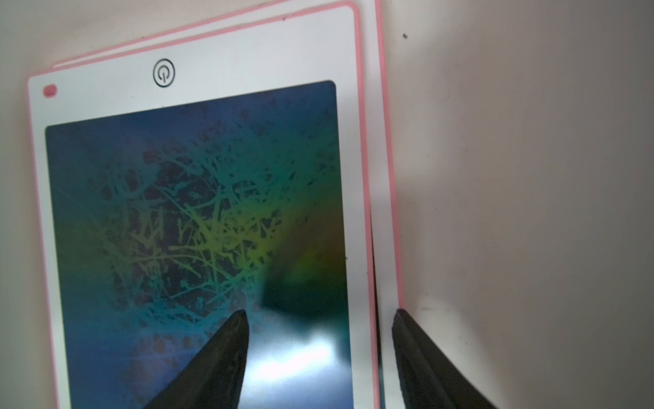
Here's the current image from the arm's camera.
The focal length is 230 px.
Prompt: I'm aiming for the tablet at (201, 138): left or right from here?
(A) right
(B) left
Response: (B) left

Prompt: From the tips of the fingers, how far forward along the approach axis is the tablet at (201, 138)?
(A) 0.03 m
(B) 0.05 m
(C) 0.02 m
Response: (B) 0.05 m

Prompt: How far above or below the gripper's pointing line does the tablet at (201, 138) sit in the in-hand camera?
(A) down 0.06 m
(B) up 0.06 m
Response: (B) up 0.06 m

